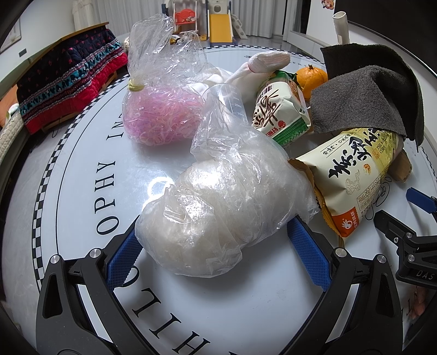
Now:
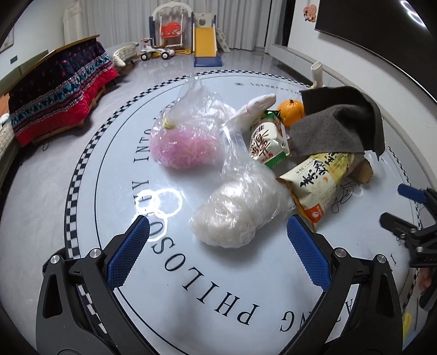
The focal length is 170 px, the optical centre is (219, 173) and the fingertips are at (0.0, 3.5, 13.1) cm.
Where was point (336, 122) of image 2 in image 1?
[375, 86]
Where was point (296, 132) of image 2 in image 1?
[319, 98]
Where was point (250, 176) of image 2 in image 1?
[241, 153]
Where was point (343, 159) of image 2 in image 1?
[388, 139]
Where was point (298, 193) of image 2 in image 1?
[324, 188]
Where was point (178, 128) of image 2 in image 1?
[147, 90]
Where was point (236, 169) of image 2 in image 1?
[218, 141]
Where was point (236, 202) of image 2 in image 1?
[205, 199]
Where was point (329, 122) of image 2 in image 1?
[366, 85]
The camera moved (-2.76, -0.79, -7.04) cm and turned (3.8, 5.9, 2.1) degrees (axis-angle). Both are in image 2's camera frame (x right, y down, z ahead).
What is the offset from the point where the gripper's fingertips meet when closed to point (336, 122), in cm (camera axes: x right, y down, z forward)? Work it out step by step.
In image 1: (375, 86)
Lens distortion: too large to triangulate
Depth by eye ≈ 16.9 cm
Right of the camera ≈ 14.8 cm
Down from the camera ≈ -6.5 cm
From the fingertips = (right, down, depth) − fingertips = (14.8, -6.5, 16.9) − (0.0, 3.5, 13.1) = (14.8, -10.0, 3.8) cm
Between the fingers? no
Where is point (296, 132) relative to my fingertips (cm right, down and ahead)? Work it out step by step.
In image 1: (319, 98)
Lens distortion: too large to triangulate
Depth by eye ≈ 21.1 cm
Right of the camera ≈ 10.6 cm
Down from the camera ≈ -5.8 cm
From the fingertips = (right, down, depth) − fingertips = (10.6, -5.8, 21.1) − (0.0, 3.5, 13.1) = (10.6, -9.3, 8.0) cm
Between the fingers? no
